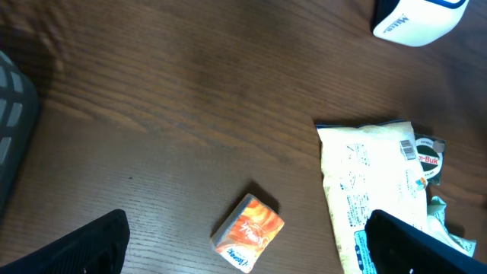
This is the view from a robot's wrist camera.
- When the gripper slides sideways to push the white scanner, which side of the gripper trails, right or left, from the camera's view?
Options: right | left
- left
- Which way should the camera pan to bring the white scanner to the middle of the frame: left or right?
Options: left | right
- right
